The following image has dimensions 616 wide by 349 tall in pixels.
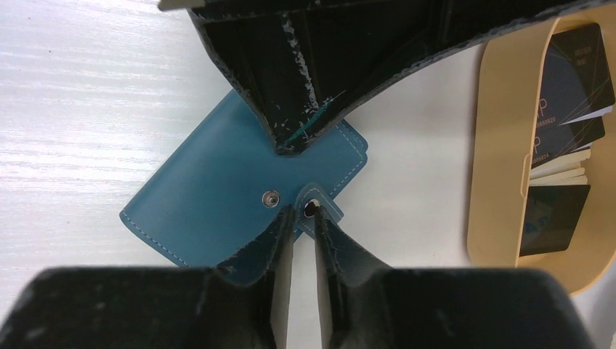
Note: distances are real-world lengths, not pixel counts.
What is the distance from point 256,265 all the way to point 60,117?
0.383 feet

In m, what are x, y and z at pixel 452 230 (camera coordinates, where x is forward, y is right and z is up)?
(0.219, 0.102, -0.039)

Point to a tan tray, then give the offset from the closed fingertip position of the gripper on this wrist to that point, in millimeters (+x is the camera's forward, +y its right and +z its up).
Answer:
(502,145), offset (31, 115, 34)

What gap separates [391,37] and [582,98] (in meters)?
0.186

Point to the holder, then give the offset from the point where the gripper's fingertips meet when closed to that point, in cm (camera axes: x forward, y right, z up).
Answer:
(211, 204), offset (-0.4, -4.2, 0.3)

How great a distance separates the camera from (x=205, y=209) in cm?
14.5

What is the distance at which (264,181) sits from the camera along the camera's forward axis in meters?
0.152

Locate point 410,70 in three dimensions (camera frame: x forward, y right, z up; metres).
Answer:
(0.089, 0.030, 0.030)

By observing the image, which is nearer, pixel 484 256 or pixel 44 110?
pixel 44 110

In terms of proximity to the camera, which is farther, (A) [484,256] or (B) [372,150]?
(A) [484,256]

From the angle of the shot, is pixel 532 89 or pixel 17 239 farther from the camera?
pixel 532 89

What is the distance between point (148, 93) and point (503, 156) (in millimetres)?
192

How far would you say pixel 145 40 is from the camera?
136 mm

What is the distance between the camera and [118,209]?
0.486 ft

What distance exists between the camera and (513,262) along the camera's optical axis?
0.602ft

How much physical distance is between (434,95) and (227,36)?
0.145 metres

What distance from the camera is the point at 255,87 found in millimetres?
106

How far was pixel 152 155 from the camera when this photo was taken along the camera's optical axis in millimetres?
148

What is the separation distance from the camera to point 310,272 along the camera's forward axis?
0.624 feet
